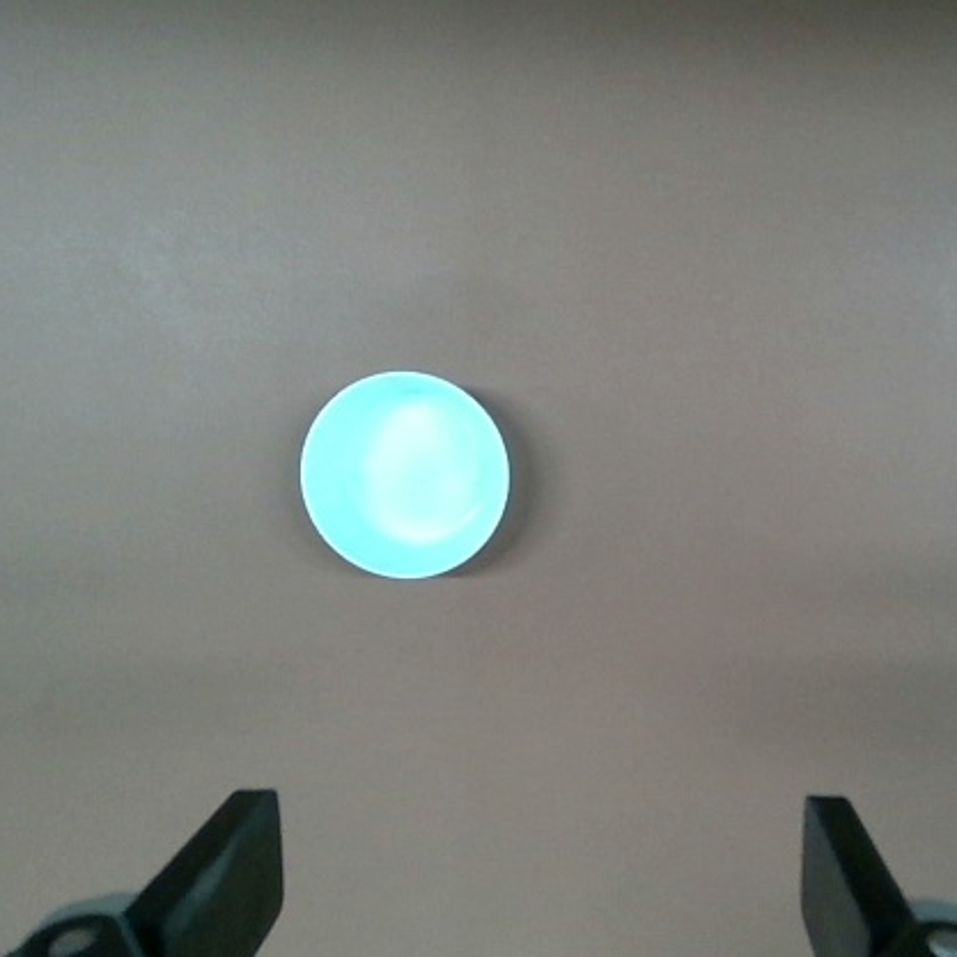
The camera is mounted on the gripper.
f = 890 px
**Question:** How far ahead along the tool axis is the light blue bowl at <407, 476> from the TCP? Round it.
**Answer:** 15 in forward.

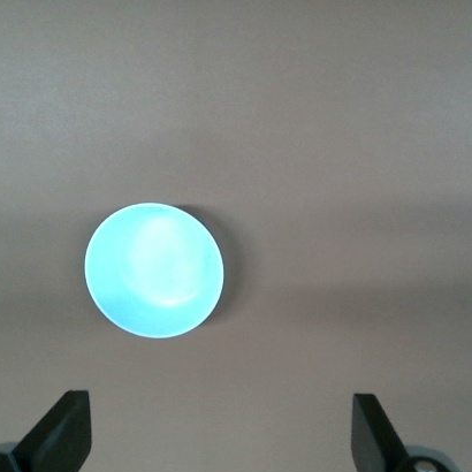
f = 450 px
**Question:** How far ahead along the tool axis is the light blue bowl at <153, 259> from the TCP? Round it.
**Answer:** 10 in forward.

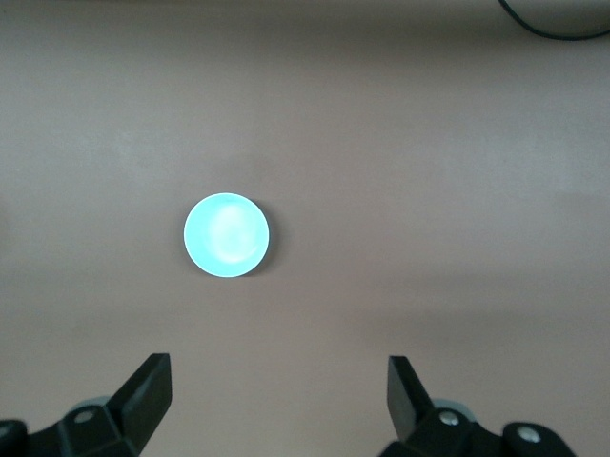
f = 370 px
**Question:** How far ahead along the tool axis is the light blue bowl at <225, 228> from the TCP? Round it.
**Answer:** 15 in forward.

